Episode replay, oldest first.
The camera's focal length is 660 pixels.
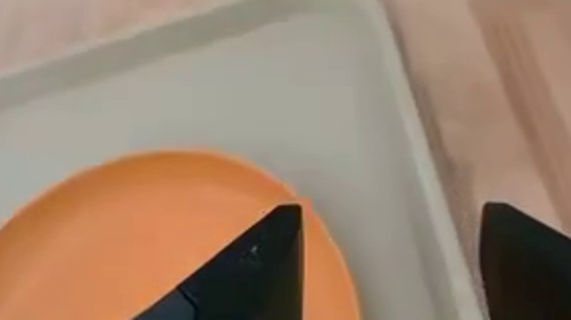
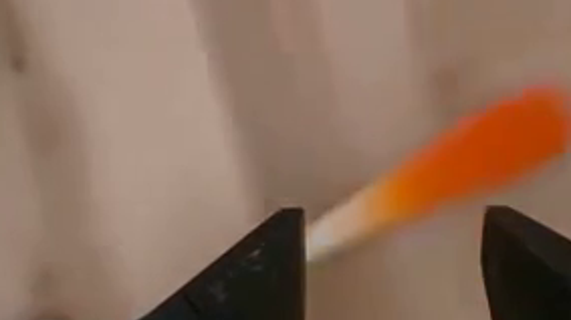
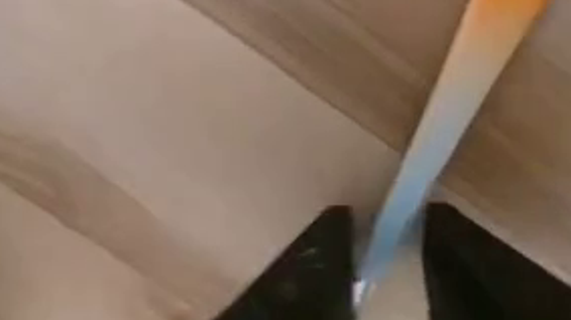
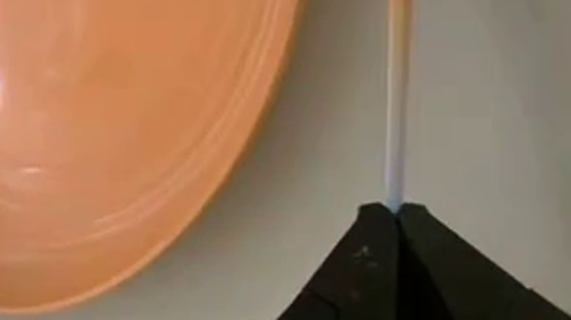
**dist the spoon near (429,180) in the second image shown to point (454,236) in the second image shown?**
15 mm.

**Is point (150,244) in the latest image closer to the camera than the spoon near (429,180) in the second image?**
No.

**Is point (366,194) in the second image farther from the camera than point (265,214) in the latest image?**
No.

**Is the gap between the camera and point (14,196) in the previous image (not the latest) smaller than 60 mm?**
No.

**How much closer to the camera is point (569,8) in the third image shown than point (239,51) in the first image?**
384 mm.

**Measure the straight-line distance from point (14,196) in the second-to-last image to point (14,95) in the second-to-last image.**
18 mm.

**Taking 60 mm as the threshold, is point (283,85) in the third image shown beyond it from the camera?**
Yes.

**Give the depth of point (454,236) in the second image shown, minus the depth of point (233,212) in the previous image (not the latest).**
45 mm.

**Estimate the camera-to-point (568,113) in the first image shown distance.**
364 mm.

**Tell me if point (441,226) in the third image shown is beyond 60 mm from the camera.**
Yes.

